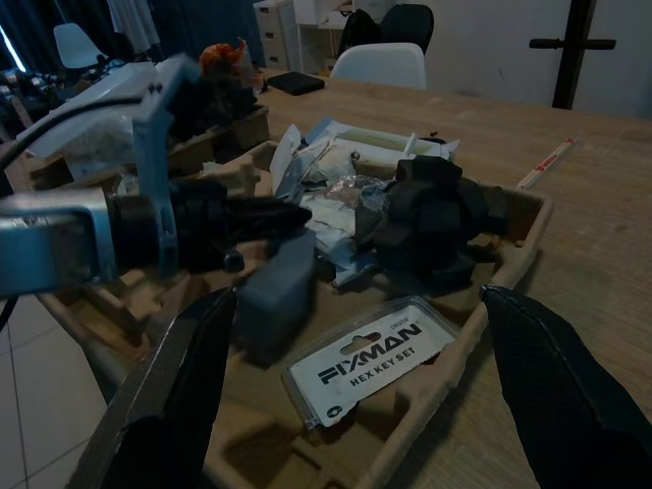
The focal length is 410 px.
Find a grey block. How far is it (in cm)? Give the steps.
Location: (276, 289)
Endpoints: (241, 348), (314, 242)
Apparent span = √((314 - 241)² + (348 - 242)²) = 129 px
Real span ≈ 10.2 cm
Depth = focal length × real span / apparent span = 410 × 10.2 / 129 = 32.4 cm
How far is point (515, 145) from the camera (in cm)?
56.1
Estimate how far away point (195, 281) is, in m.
0.345
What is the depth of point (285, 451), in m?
0.225
